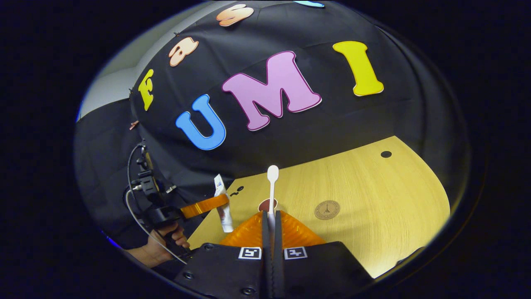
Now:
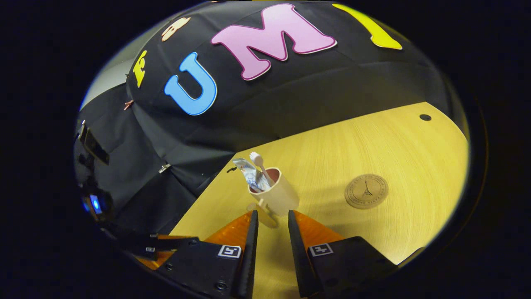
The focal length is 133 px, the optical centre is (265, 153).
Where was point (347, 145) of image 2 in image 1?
[319, 180]
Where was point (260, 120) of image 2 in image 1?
[257, 157]
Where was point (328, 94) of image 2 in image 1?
[309, 141]
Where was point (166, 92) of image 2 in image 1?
[177, 125]
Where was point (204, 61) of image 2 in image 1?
[215, 105]
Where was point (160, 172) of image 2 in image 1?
[167, 192]
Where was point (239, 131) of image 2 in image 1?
[241, 164]
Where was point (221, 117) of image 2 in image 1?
[226, 153]
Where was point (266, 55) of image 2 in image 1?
[267, 111]
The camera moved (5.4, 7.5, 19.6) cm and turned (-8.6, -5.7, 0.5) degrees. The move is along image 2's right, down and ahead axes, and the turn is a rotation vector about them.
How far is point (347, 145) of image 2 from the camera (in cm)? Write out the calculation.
Same point in image 1: (319, 180)
Lens distortion: too large to triangulate
Depth ≈ 34.2 cm
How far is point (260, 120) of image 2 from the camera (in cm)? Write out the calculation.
Same point in image 1: (257, 157)
Lens distortion: too large to triangulate
Depth ≈ 56.0 cm
